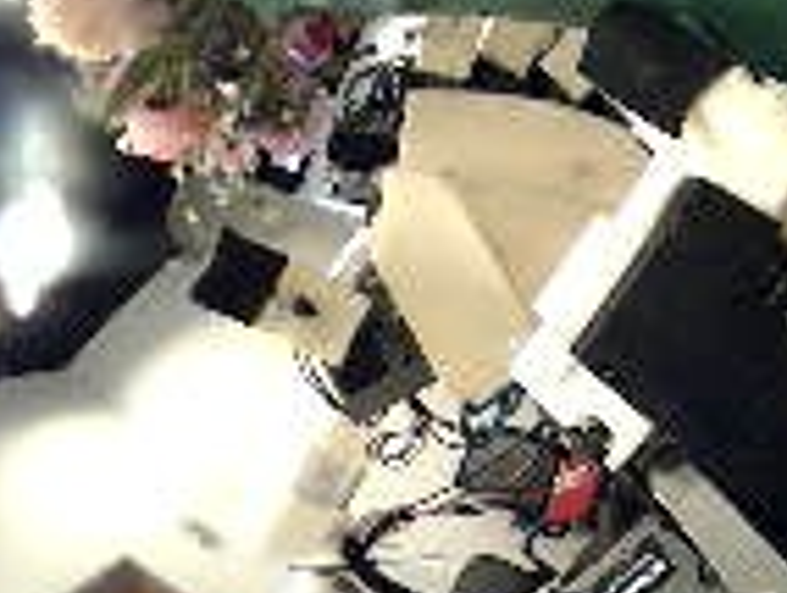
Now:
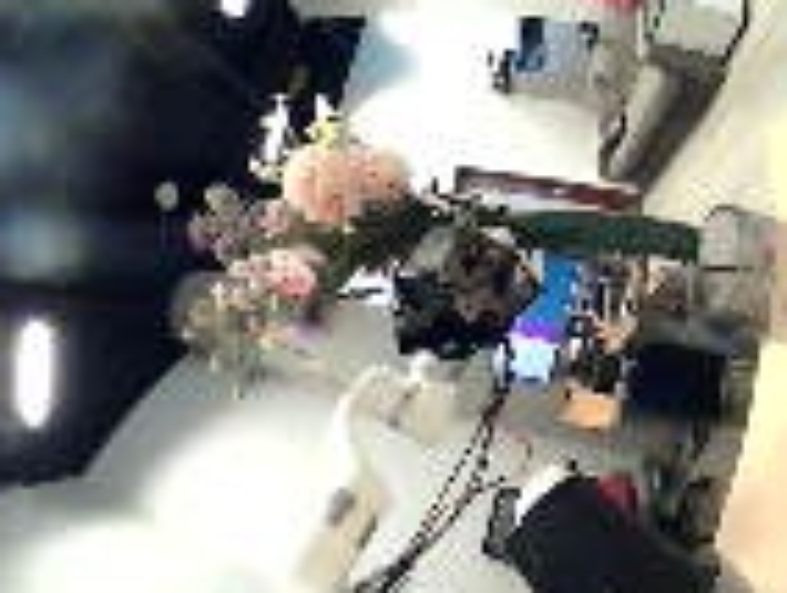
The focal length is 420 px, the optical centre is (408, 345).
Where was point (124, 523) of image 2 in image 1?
[105, 419]
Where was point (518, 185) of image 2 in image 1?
hidden
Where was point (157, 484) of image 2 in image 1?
[138, 384]
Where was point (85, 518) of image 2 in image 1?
[69, 412]
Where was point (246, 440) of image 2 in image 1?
[232, 346]
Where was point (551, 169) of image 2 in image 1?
hidden
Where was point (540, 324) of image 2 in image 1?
hidden
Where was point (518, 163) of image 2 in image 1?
hidden
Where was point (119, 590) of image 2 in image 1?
[93, 487]
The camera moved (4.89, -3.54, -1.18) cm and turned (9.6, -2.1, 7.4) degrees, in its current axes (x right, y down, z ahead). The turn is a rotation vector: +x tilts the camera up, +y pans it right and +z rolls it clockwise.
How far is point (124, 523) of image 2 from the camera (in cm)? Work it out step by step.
Same point in image 1: (105, 419)
Lens distortion: too large to triangulate
Estimated depth ~ 189.7 cm
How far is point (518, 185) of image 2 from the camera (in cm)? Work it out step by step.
Same point in image 1: hidden, so can't triangulate
Estimated depth ~ 387.2 cm
